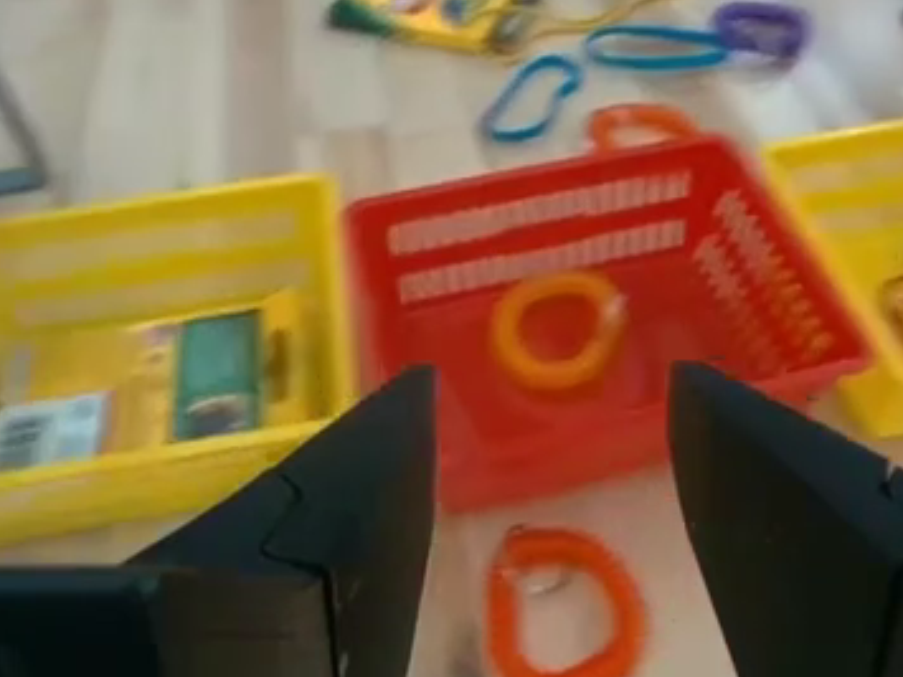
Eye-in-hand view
To set a cup down as far from the red tray at x=653, y=214 as possible, which side of the image should it go on, left or right?
left
If this photo were cut into a left photo and a right photo, which one, right or left, would the yellow tray at x=181, y=252 mostly be missing from?
right
If the robot kept only the left half of the image, would the yellow tray at x=181, y=252 still be visible?
yes
